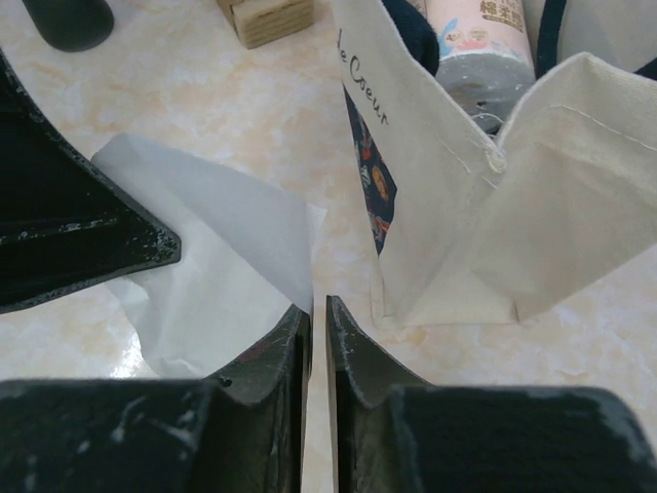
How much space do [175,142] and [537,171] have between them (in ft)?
1.226

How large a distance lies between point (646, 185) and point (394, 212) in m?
0.137

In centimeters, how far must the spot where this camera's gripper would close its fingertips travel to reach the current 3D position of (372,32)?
13.5

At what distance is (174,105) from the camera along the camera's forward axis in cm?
46.4

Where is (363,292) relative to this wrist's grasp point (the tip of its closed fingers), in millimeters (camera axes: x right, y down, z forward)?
(37, 20, 232)

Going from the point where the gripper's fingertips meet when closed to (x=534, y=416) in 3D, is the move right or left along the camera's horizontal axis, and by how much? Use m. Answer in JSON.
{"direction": "right", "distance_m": 0.020}

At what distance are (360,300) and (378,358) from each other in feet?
0.954

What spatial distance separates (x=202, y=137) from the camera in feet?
1.469

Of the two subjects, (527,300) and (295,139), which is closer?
(527,300)

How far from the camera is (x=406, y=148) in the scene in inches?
8.67

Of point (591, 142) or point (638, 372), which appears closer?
point (591, 142)

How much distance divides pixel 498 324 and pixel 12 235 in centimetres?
35.9

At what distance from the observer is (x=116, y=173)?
0.534 ft

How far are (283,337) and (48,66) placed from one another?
56.7 centimetres

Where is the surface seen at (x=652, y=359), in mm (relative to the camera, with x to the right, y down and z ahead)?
(289, 98, 355)

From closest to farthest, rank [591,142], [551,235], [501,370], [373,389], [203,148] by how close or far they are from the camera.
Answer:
[373,389], [591,142], [551,235], [501,370], [203,148]

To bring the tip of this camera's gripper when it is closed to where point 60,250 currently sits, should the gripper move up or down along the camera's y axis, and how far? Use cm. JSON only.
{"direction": "up", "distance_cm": 2.0}

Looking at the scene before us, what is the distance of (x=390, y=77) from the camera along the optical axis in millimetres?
196

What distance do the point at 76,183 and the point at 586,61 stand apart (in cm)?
19.8

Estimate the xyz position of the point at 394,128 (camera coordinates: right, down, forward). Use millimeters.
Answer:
(38, -68, 227)

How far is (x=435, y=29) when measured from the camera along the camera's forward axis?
30.9 cm

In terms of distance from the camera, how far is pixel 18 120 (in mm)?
121

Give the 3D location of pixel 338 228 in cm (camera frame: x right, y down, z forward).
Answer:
(1.0, -2.1, 40.5)

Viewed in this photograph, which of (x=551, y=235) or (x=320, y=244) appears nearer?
(x=551, y=235)

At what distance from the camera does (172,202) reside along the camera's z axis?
178 millimetres

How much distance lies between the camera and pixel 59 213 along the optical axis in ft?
0.456

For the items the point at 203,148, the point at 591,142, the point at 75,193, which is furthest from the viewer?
the point at 203,148
